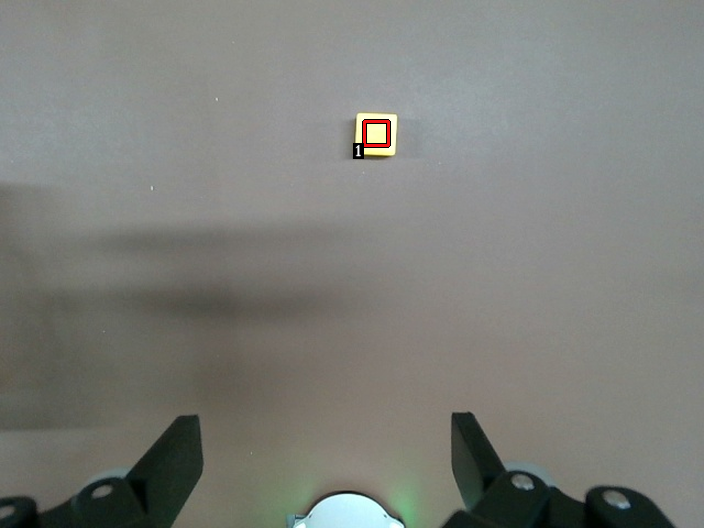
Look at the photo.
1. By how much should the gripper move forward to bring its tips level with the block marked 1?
0.40 m.
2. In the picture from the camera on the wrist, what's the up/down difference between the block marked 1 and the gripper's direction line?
0.18 m up.
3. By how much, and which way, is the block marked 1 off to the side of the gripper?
0.04 m to the right.
